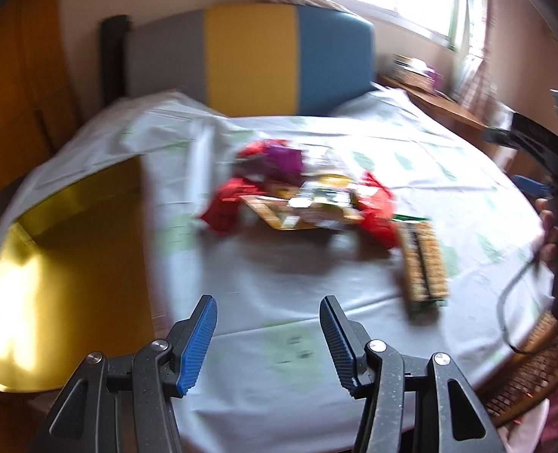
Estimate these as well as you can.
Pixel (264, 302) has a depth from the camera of 18.6 centimeters.
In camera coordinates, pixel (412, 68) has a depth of 90.0 centimeters.
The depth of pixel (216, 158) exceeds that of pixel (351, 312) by 15.2 centimeters.
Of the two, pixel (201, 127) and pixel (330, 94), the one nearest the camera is pixel (201, 127).
